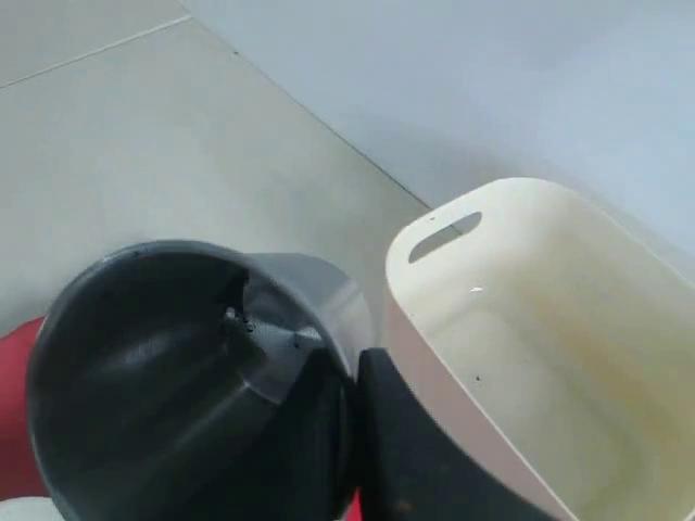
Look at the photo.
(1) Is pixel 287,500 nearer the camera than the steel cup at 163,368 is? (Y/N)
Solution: Y
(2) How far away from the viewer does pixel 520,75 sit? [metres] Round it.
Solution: 0.42
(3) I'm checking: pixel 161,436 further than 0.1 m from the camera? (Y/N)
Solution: Y
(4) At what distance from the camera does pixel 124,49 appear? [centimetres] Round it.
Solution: 74
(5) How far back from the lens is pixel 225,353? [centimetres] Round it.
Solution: 16
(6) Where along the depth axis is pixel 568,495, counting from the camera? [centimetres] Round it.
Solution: 41
